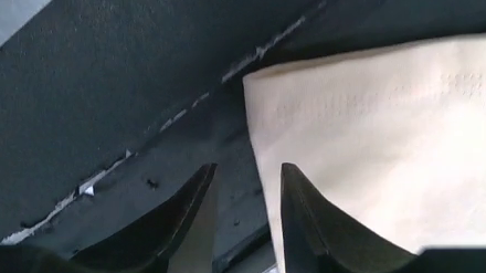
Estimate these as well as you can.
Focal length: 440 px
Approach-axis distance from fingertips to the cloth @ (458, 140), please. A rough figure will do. approximately 0.02 m
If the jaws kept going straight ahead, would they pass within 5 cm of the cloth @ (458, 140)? nope
